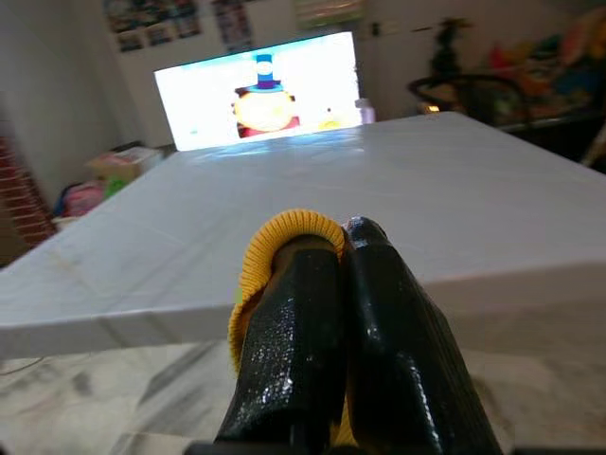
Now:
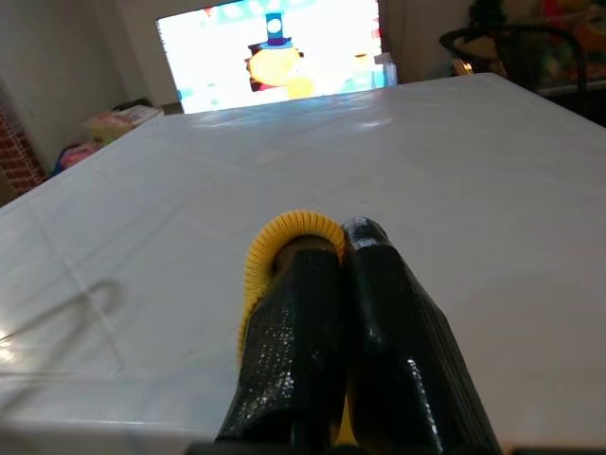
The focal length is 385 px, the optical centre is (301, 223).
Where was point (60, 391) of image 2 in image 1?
[223, 287]
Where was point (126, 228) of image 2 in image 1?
[208, 218]
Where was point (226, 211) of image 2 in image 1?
[282, 203]
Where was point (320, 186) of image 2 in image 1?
[346, 184]
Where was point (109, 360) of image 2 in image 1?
hidden
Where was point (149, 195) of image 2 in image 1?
[212, 199]
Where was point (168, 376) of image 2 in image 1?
hidden
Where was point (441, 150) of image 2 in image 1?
[426, 160]
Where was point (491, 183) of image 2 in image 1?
[462, 175]
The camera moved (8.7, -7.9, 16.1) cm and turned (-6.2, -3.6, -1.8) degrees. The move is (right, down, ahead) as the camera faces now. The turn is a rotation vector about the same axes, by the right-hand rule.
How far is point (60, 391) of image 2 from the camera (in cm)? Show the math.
Same point in image 1: (223, 287)
Lens distortion: small
Without the rotation = (223, 287) rotated by (6.2, 3.6, 1.8) degrees = (247, 242)
Shift in x = 247 - 60 = 187 px
Pixels from centre = 247 - 301 = -54 px
Depth = (focal length × move right - pixels from centre × move ahead) / shift = (385 × 8.7 - (-54) × 16.1) / 187 = (3349.5 - (-869.4)) / 187 = 4218.9 / 187 = 22.6 cm
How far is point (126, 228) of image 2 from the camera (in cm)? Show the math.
Same point in image 1: (208, 218)
Lens distortion: small
Without the rotation = (208, 218) rotated by (6.2, 3.6, 1.8) degrees = (234, 174)
Shift in x = 234 - 126 = 108 px
Pixels from centre = 234 - 301 = -67 px
Depth = (focal length × move right - pixels from centre × move ahead) / shift = (385 × 8.7 - (-67) × 16.1) / 108 = (3349.5 - (-1078.7)) / 108 = 4428.2 / 108 = 41.0 cm
